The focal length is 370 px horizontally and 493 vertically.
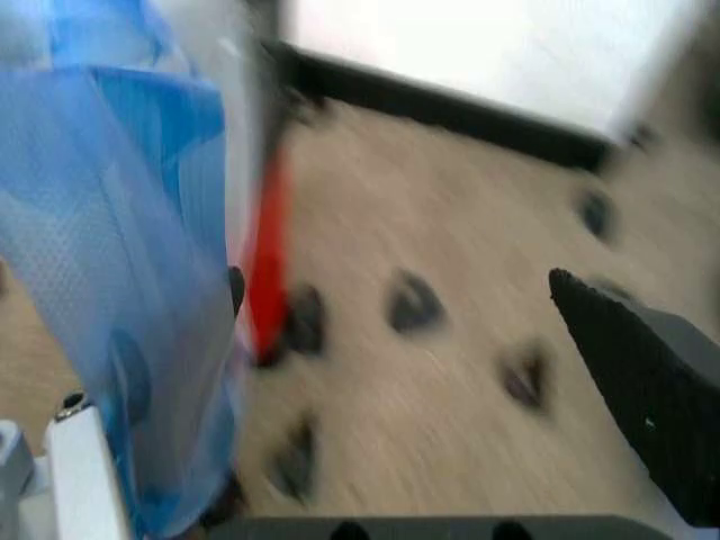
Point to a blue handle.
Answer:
(124, 282)

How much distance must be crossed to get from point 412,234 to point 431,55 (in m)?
0.191

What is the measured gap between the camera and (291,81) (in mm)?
554

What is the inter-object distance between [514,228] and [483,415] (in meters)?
0.211

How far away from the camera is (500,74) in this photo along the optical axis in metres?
0.489

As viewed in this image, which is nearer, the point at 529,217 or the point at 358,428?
the point at 358,428

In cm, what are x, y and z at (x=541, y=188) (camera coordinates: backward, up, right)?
(-52.3, 9.4, 26.9)

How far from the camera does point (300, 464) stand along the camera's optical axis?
324mm

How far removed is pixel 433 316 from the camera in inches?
16.13

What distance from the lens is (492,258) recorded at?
1.504ft

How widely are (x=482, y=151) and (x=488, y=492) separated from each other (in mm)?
360

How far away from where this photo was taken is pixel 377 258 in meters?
0.435

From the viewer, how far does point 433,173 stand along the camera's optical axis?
1.676ft

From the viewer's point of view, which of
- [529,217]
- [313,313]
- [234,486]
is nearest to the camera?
[234,486]

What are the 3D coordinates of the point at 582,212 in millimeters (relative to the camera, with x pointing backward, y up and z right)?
(-513, 68, 323)

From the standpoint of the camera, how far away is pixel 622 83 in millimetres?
462

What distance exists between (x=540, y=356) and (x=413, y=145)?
0.895 feet

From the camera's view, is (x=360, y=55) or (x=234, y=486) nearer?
(x=234, y=486)
